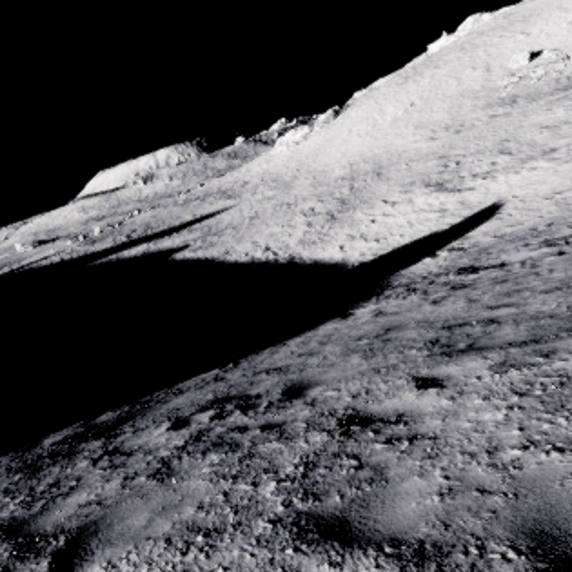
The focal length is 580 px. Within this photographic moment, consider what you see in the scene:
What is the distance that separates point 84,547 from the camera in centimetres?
498

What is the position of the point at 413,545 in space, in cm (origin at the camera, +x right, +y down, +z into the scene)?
(77, 160, 346)

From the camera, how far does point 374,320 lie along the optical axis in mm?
14807

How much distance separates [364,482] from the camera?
15.1 feet

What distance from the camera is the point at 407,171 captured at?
49.3m

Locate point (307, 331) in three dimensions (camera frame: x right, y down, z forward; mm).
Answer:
(669, 1540, 18619)

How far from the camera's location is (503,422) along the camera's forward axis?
4.87m

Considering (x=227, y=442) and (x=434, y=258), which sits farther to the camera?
(x=434, y=258)

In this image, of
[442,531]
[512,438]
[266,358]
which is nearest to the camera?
[442,531]

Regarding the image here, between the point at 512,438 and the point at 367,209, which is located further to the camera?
the point at 367,209

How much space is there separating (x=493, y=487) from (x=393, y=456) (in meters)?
1.16

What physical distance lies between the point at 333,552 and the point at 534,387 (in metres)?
2.74

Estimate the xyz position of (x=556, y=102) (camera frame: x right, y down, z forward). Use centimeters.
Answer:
(2119, -1415, 4763)

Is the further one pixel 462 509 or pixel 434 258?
pixel 434 258

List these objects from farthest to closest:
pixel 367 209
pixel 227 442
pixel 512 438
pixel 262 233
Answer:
pixel 262 233, pixel 367 209, pixel 227 442, pixel 512 438

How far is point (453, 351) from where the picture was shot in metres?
7.71

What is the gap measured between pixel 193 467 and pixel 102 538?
1444mm

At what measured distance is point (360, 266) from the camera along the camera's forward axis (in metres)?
32.5

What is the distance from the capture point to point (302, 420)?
6894mm

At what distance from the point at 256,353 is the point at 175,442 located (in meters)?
8.89

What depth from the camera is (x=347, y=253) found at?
1456 inches

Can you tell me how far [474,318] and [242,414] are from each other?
173 inches

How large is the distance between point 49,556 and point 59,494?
81.1 inches
